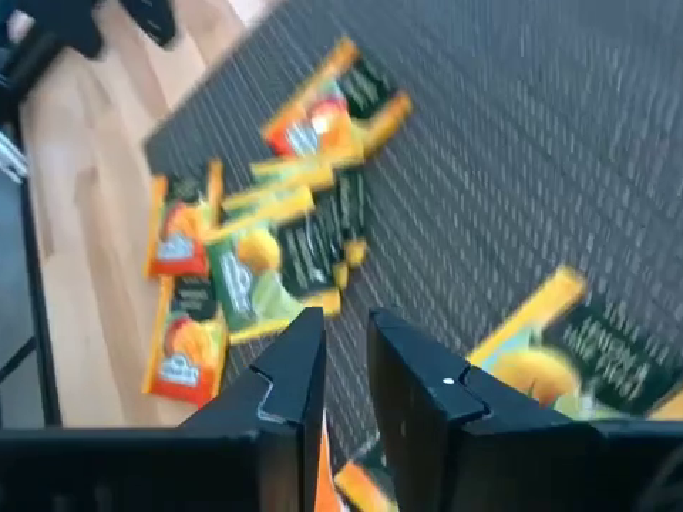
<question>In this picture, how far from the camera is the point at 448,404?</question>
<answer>6.6 centimeters.</answer>
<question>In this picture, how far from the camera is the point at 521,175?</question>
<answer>20.8 centimeters.</answer>
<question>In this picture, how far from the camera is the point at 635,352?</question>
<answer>17.0 centimeters.</answer>
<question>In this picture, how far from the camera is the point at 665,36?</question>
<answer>19.4 centimeters.</answer>
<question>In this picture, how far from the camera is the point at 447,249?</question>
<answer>21.6 centimeters.</answer>
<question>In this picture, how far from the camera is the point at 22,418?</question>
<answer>175.4 centimeters.</answer>
